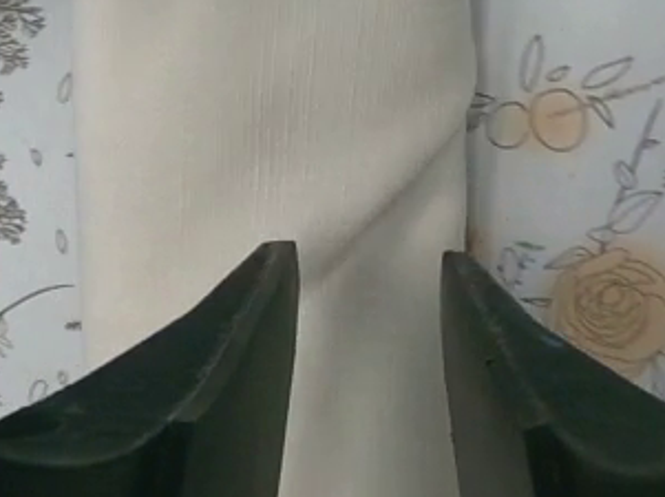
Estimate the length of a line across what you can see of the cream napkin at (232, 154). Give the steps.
Real size: about 7.7 cm
Endpoints: (78, 154), (462, 154)
Size in the image = 462 - 78 = 384 px
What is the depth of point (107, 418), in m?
0.076
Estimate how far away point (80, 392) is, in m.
0.085
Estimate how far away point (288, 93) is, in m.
0.161
